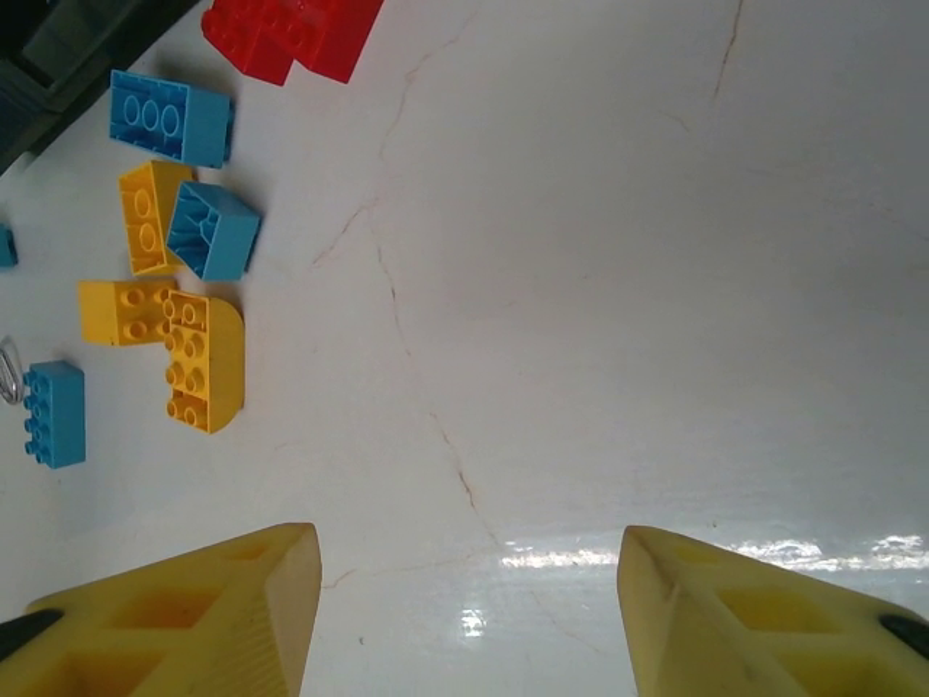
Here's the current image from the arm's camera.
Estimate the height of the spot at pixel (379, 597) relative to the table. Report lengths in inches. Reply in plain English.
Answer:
Its height is 0 inches.
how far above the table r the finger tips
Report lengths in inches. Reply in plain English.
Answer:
The drop is 4 inches.
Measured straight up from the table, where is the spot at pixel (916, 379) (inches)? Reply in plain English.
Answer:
Its height is 0 inches.
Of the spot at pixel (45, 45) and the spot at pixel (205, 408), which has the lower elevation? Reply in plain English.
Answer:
The spot at pixel (205, 408) is lower.
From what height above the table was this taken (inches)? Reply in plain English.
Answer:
The camera is at 6 inches.
